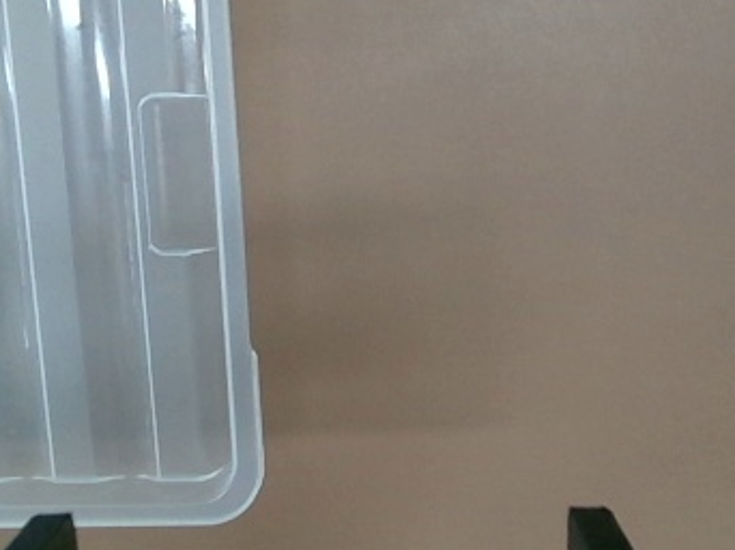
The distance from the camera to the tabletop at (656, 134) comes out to 59 centimeters.
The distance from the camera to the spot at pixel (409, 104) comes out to 59 centimeters.
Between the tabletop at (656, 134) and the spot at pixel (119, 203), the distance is 38 centimeters.
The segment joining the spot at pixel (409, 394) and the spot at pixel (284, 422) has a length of 10 centimeters.
